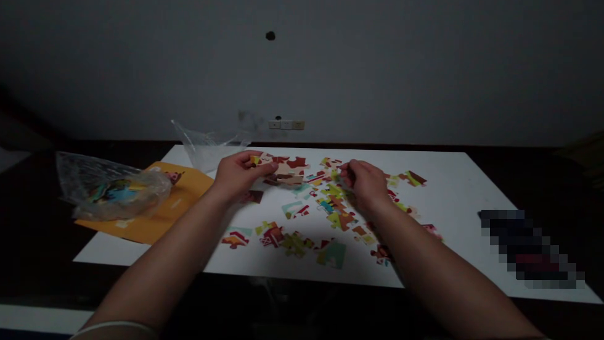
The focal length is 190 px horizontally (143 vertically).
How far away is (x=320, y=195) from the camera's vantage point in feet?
1.491

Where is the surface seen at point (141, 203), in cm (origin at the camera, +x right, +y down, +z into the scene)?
(-30.2, 8.2, 32.4)

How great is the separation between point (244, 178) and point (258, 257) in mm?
198

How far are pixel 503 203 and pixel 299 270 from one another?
48.9 centimetres

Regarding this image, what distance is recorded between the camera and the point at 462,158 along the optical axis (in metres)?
0.579

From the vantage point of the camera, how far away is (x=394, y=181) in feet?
1.641

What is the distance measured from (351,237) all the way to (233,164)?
0.956ft

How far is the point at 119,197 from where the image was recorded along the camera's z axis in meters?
0.318

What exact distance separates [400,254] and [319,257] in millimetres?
135

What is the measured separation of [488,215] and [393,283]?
0.915 ft

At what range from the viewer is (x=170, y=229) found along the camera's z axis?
273 millimetres

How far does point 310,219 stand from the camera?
404 mm

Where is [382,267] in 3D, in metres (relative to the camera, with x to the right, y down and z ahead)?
(0.141, 0.228, 0.335)

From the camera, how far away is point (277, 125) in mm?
1369

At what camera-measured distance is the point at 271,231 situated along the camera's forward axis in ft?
1.233

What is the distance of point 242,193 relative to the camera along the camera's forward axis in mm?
315

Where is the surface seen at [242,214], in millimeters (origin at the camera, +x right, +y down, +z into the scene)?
(-132, 131, 404)

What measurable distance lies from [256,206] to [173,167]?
237 mm
